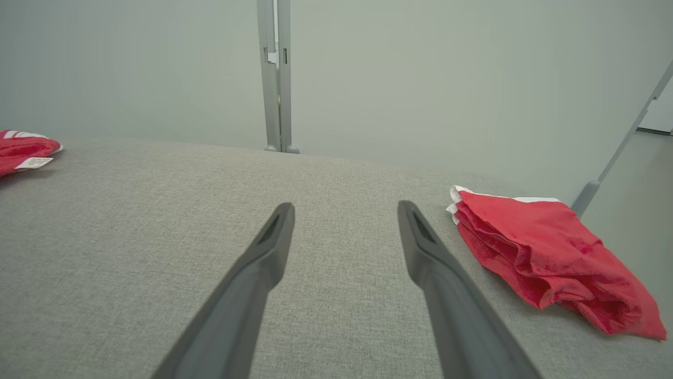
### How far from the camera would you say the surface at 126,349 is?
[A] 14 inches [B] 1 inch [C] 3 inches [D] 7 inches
D

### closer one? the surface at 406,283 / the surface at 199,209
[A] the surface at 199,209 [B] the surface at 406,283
B

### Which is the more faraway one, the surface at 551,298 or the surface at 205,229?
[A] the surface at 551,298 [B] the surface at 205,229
B

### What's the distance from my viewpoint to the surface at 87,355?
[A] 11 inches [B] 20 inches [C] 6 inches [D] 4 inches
C

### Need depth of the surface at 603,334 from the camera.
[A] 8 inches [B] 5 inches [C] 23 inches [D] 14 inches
A

